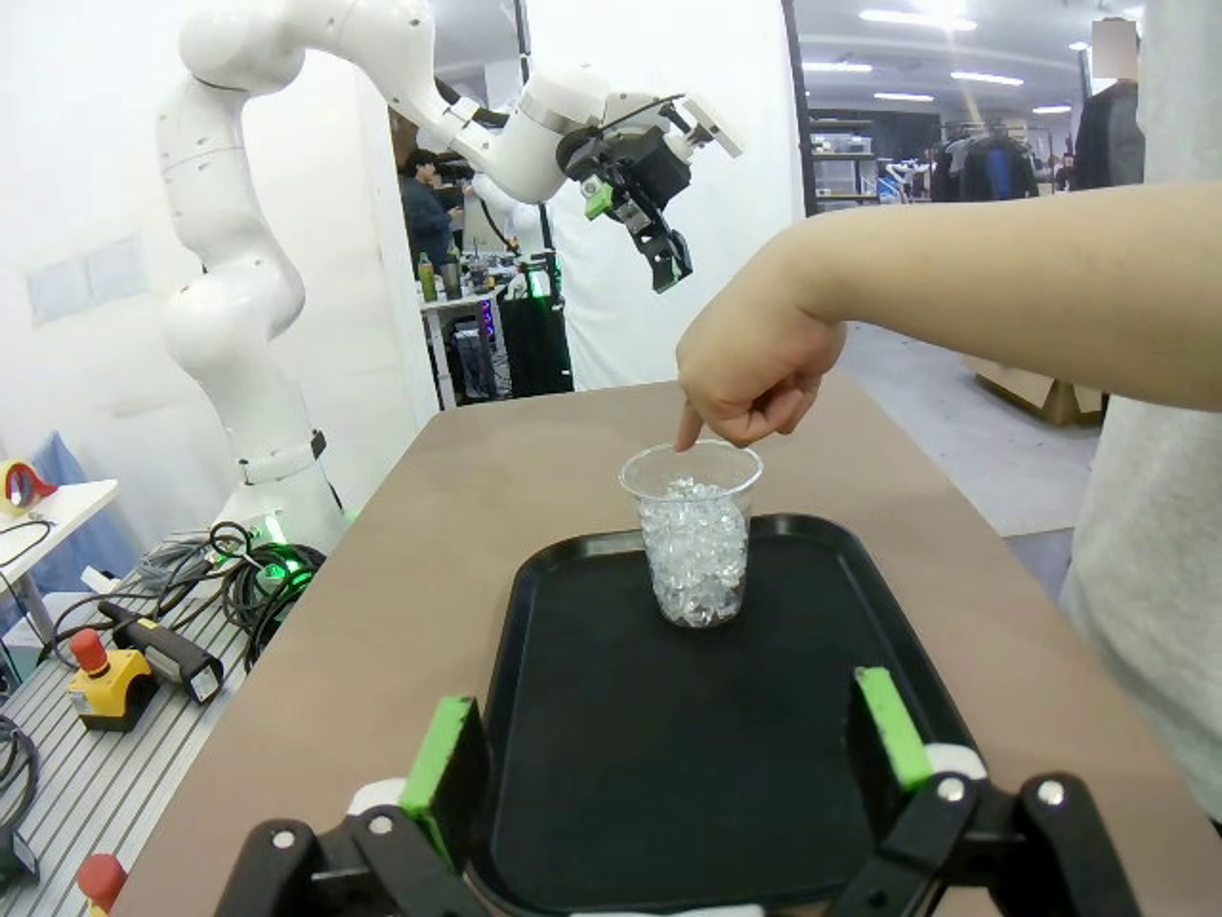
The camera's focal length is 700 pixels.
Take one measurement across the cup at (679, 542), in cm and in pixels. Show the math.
Real size ≈ 11.3 cm
Endpoints: (668, 618), (695, 444)
Apparent size = √((695 − 668)² + (618 − 444)²) = 176 px
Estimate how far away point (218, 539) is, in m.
0.75
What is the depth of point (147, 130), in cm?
161.4
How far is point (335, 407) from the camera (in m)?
1.95
